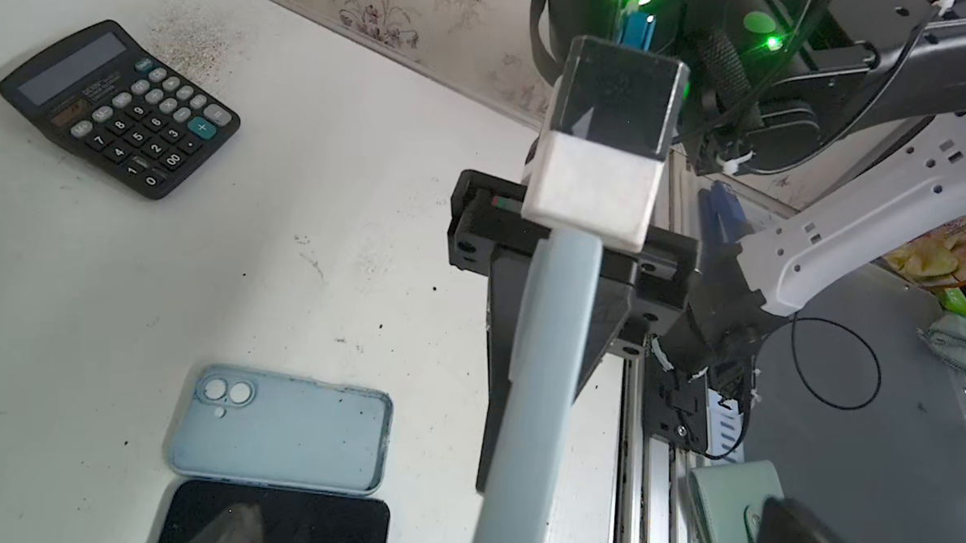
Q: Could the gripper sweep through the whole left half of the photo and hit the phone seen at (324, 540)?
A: yes
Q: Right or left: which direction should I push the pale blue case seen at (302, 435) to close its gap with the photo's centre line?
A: right
